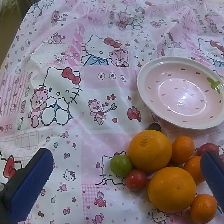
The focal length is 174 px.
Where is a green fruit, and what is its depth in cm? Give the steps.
Pixel: (121, 165)
Edges: (112, 157), (128, 173)
Apparent span = sqrt((128 - 112)**2 + (173 - 157)**2) = 23 px
Physical span ~ 3.1 cm
Depth = focal length * physical span / apparent span = 174 * 3.1 / 23 = 23.5 cm
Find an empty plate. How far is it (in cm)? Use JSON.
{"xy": [142, 78], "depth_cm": 34.7}
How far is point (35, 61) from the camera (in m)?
0.343
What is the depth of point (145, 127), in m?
0.293
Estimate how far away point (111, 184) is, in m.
0.223
